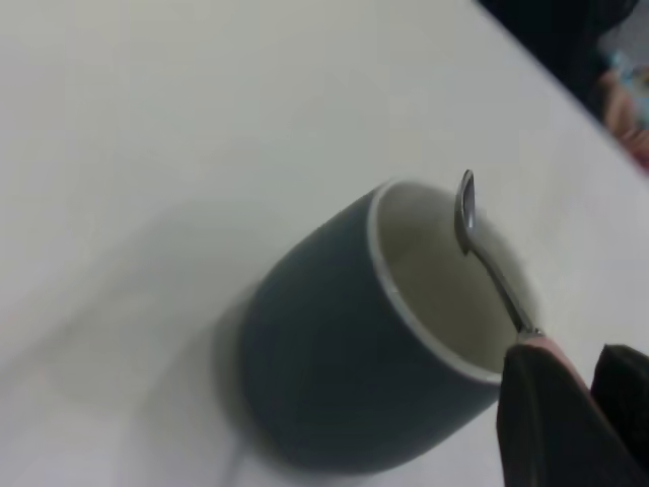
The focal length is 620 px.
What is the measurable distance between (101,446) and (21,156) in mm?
117

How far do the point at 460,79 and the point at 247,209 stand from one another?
303mm

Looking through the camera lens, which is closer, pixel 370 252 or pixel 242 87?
pixel 370 252

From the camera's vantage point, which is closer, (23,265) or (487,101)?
(23,265)

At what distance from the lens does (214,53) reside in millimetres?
349

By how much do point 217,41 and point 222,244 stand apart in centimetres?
14.4

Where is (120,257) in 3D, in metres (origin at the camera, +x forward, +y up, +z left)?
(0.242, -0.002, 0.082)

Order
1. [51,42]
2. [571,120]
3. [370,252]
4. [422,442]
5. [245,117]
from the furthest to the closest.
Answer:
1. [571,120]
2. [245,117]
3. [51,42]
4. [422,442]
5. [370,252]

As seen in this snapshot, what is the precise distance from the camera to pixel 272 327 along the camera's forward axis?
0.710ft

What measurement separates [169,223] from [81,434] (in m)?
0.10

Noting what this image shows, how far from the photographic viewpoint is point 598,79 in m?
1.10

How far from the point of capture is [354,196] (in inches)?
13.83

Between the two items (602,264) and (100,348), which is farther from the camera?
(602,264)

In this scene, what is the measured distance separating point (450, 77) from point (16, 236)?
38.9 cm

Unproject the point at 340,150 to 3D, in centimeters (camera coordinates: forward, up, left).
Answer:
(36.8, 5.9, -0.5)

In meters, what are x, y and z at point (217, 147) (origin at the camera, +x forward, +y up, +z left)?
(0.308, 0.051, 0.056)

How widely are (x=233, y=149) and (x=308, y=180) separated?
0.147 ft

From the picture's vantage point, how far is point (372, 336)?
183 mm

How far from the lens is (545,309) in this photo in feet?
1.33

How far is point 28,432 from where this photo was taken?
19.0cm

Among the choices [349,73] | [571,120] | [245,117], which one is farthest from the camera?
[571,120]

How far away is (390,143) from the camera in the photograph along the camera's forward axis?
0.41 metres

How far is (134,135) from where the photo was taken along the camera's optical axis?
281 mm
